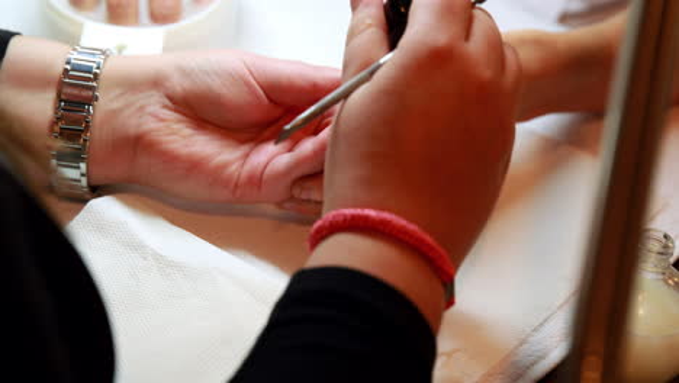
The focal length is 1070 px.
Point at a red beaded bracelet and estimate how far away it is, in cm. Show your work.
Position in the image: (391, 231)
Edges: (327, 213), (454, 269)
Apparent size = √((454 - 327)² + (269 - 213)²) = 139 px
Physical size ≈ 5.1 cm
Depth = focal length × physical size / apparent size = 1070 × 5.1 / 139 = 39.3 cm
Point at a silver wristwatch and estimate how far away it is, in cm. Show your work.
Position in the image: (76, 122)
Edges: (67, 198), (84, 48)
Apparent size = √((84 - 67)² + (198 - 48)²) = 151 px
Physical size ≈ 7.1 cm
Depth = focal length × physical size / apparent size = 1070 × 7.1 / 151 = 50.3 cm
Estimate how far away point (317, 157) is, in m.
0.477
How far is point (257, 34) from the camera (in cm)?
56.1
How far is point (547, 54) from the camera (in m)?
0.532
